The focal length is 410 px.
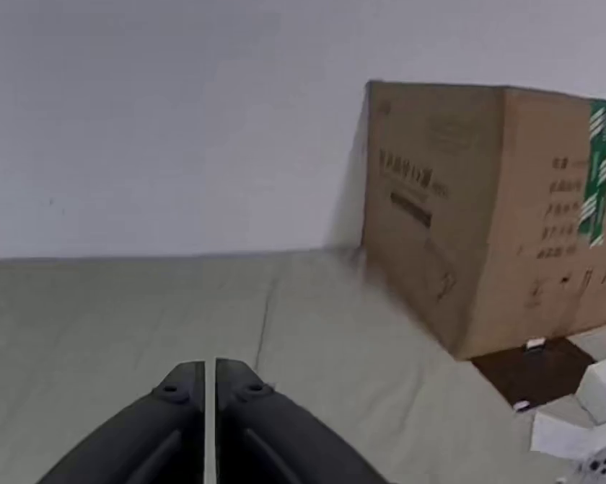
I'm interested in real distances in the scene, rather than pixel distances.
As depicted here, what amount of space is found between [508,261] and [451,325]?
0.17 meters

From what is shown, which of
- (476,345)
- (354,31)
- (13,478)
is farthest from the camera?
(354,31)

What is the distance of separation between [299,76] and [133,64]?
466mm

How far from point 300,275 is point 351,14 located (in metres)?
0.75

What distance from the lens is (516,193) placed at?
65.5cm

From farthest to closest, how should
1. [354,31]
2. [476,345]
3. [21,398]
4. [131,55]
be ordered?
[354,31], [131,55], [476,345], [21,398]

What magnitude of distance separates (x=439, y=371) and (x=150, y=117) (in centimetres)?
93.9

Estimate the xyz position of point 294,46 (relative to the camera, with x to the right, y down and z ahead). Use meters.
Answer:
(-0.005, -0.538, 1.055)

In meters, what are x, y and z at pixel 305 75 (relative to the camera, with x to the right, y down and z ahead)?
(0.020, -0.464, 1.092)

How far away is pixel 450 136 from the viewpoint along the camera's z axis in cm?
77.4

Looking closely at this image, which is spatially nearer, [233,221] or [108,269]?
[108,269]

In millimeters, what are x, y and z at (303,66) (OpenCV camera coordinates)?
(16, -487, 1082)

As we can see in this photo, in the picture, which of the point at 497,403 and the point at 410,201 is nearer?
the point at 497,403

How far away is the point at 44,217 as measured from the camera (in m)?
1.05

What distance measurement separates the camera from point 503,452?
539mm

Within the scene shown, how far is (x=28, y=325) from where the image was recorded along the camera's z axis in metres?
0.75

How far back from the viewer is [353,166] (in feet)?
4.01

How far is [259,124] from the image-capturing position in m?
1.11

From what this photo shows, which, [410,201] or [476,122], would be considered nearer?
[476,122]

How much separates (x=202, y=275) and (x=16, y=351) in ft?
1.69

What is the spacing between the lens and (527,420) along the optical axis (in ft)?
1.95

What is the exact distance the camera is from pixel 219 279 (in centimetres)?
104.3

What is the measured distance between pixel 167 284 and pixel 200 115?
0.47m
